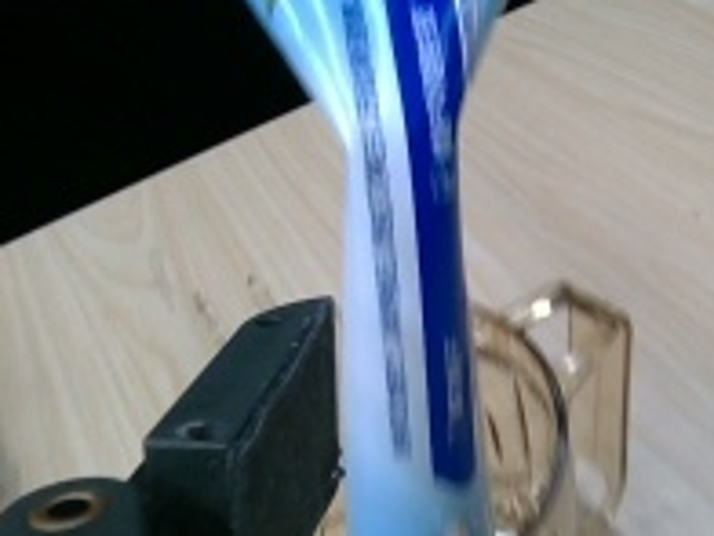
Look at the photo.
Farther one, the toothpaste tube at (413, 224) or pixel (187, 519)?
toothpaste tube at (413, 224)
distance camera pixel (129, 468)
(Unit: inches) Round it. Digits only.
12
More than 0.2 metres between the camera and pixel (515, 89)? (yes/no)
Yes.
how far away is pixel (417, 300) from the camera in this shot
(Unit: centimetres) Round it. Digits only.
14
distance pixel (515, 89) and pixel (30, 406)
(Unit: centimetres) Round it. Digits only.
27
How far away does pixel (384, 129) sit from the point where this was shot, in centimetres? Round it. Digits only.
13
